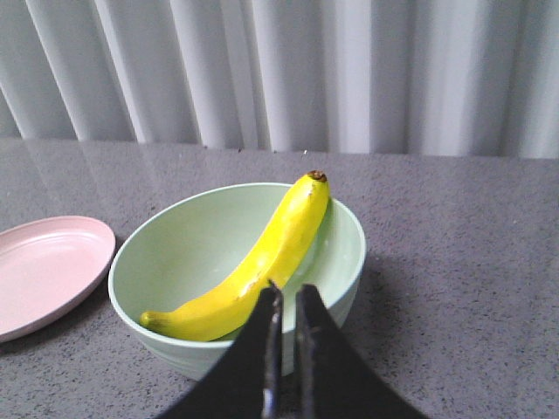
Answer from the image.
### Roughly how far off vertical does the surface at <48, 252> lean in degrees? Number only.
83

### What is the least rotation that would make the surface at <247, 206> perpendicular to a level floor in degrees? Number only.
15

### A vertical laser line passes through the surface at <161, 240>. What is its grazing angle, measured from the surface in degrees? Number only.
17

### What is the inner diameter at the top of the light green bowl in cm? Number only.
18.8

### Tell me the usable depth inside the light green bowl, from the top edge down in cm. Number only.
8.3

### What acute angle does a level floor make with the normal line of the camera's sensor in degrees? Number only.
32

